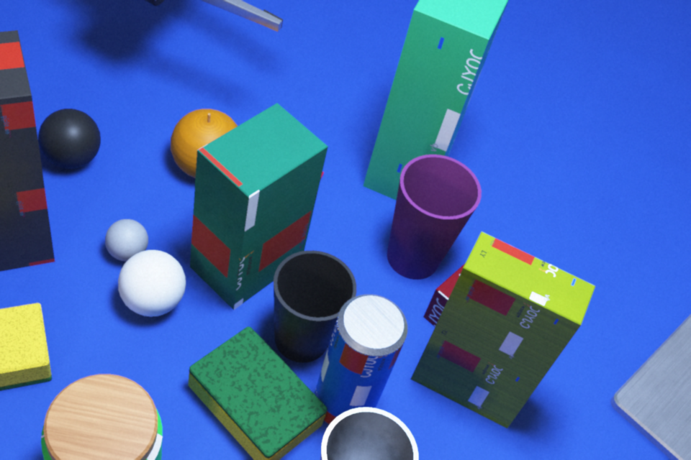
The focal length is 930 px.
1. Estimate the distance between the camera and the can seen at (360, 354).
67.4 cm
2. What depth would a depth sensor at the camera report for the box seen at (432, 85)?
80.8 cm
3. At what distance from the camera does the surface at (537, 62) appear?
109.9 cm
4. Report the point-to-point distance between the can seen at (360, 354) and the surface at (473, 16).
29.6 cm
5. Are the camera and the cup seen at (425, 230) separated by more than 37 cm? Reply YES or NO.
YES
